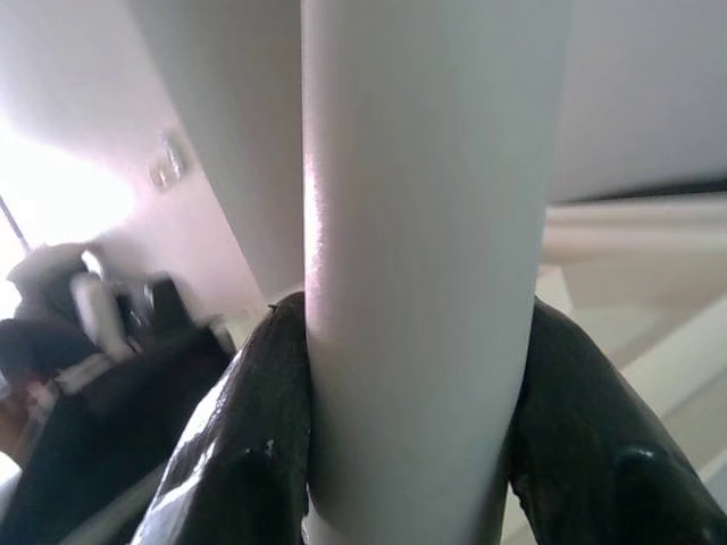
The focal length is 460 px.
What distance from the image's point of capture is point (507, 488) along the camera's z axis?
0.245ft

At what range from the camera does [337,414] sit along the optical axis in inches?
2.70

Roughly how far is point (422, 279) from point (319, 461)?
0.04 meters

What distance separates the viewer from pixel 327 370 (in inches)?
2.70

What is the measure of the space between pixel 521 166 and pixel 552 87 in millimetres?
11

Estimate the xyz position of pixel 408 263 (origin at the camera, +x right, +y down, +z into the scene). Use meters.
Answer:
(0.006, 0.000, 0.060)

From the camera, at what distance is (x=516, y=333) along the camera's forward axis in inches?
2.58

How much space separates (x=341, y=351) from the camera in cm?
6.6

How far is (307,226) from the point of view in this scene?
0.07m

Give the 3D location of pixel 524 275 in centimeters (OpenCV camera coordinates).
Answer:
(2.3, 0.1, 6.4)

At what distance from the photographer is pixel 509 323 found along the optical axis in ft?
0.21

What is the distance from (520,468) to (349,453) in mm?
25

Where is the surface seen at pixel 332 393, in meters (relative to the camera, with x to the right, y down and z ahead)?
(-0.005, 0.019, 0.069)

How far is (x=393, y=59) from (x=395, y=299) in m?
0.03

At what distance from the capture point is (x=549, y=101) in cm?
6.1

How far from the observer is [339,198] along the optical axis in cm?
6.3
